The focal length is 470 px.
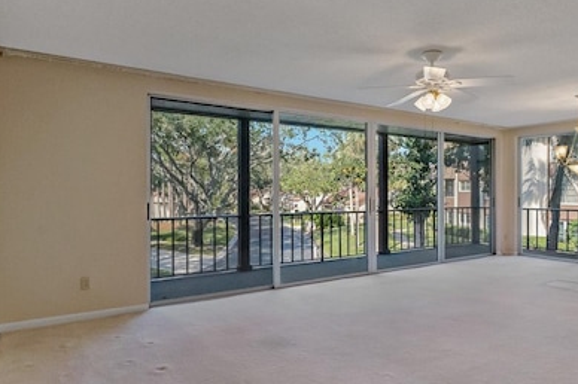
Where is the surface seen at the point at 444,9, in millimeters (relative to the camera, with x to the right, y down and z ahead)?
(980, -1146, 2830)

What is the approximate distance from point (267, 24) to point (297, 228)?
379 centimetres

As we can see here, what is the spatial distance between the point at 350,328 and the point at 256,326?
2.62 feet

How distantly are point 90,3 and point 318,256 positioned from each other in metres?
4.81

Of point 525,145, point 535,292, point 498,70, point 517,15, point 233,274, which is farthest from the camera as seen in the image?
point 525,145

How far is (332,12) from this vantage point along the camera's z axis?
3.00 metres

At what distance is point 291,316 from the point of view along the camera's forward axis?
4.35m

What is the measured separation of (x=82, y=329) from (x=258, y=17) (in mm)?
2944

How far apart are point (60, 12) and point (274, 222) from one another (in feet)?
9.98

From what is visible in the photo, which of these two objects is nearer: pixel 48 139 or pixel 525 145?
pixel 48 139

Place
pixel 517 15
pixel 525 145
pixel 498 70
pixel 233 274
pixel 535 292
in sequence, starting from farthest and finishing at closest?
pixel 525 145, pixel 233 274, pixel 535 292, pixel 498 70, pixel 517 15

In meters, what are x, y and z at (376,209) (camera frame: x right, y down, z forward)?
(1.24, 0.24, 6.50)

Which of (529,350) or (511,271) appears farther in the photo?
(511,271)

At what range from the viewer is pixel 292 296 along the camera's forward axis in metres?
5.13

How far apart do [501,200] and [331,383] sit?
630cm

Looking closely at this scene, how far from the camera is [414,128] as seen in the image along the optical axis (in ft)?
22.9

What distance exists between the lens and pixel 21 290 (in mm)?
4309

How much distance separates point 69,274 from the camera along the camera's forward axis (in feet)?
14.7

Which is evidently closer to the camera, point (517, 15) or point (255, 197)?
point (517, 15)

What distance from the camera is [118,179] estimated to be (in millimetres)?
4712

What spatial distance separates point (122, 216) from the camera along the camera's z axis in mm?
4742

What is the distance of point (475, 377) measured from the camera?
108 inches

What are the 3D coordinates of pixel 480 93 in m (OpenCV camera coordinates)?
(2.17, -1.12, 5.06)
